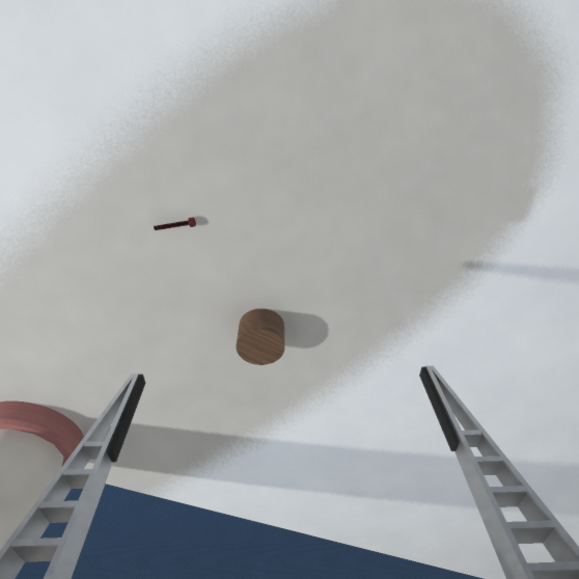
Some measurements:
Query: Which is at less depth: the bolt at (177, 224) or the spot at pixel (138, 448)? Reply in plain English.
Result: The nearer one is the bolt at (177, 224).
Query: Given the spot at pixel (404, 200) and the spot at pixel (414, 419), return the one closer to the camera. Reply in plain English.
Result: The spot at pixel (404, 200) is closest.
Query: depth of the cylinder at (260, 336)
A rough figure will do. Reply in plain English.
Result: Maybe 25 cm.
Query: Quick one: depth of the spot at pixel (315, 272)? A rough figure will do. Reply in plain English.
Result: 25 cm, roughly.
Query: Give me the depth of the spot at pixel (481, 386). A rough figure will do. Reply in plain English.
Result: Roughly 32 cm from the viewpoint.
Query: Who's farther from the camera here, the spot at pixel (129, 100) or the spot at pixel (490, 420)? Reply in plain English.
Result: The spot at pixel (490, 420), it's more distant.
Query: Any idea how far the bolt at (177, 224) is from the cylinder at (260, 336)? A rough figure will do. Reply in plain English.
Result: 9 cm or so.
